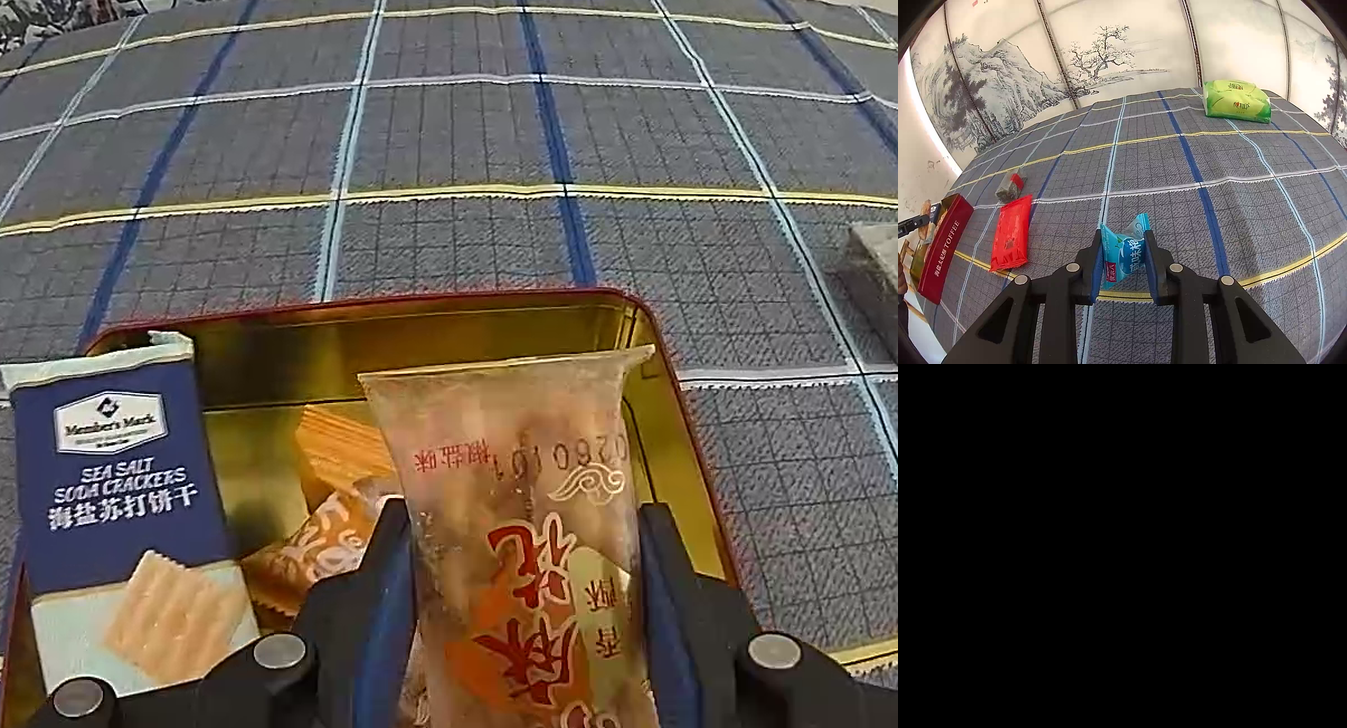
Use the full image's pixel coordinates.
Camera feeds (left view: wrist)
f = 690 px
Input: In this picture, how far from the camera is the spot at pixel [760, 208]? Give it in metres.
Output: 0.295
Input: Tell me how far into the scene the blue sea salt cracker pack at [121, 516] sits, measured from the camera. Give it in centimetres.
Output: 15.0
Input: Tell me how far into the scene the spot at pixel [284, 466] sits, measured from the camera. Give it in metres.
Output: 0.222
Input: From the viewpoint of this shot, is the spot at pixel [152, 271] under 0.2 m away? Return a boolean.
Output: False
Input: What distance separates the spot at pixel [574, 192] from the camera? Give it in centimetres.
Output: 30.3
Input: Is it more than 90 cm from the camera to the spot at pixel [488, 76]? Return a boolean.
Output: False
